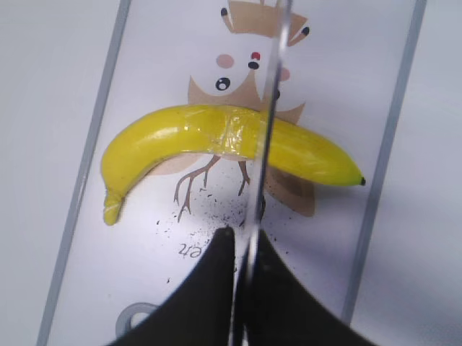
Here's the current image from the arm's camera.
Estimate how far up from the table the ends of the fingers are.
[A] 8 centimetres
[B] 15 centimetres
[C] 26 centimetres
B
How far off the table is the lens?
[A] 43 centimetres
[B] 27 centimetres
B
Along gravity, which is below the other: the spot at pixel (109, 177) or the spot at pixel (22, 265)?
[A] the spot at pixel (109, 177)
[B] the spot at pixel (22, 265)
B
